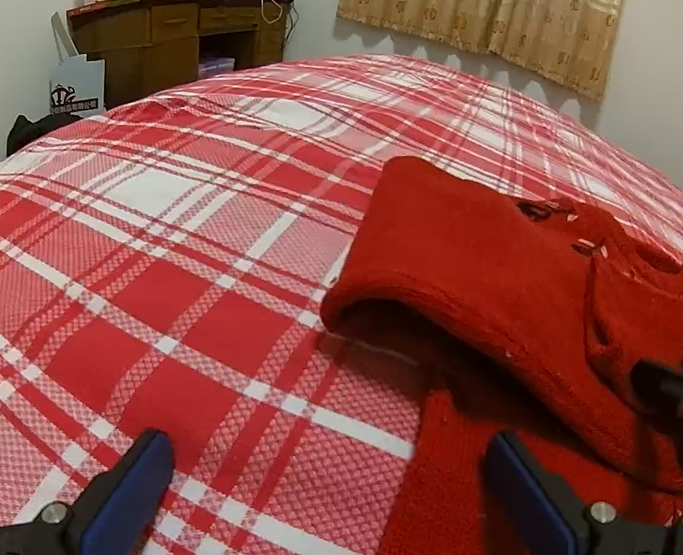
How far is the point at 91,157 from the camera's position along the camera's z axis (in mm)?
214

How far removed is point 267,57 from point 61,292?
2.161 meters

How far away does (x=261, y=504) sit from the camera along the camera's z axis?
8.6cm

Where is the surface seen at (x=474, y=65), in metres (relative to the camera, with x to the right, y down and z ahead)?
(0.718, -1.172, 1.716)

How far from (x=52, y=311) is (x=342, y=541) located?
0.440 ft

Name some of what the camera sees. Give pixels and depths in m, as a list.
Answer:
- cluttered wooden desk [173,36]: 1.193 m
- red-and-white plaid bed [155,275]: 0.143 m
- red knit sweater [492,275]: 0.137 m
- white bag [75,85]: 1.188 m

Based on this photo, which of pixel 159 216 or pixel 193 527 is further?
pixel 159 216

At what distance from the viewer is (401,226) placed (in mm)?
156

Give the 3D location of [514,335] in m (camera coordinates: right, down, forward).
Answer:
(0.057, 0.017, 0.113)

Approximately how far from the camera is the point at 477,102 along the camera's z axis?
61.9 centimetres

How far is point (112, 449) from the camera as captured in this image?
0.282 feet

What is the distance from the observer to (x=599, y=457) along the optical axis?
0.107 m

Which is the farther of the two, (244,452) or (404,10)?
(404,10)

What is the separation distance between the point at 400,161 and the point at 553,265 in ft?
0.367

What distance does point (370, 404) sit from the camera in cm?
11.8

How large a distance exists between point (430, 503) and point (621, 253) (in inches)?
10.36

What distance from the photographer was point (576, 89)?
4.894 ft
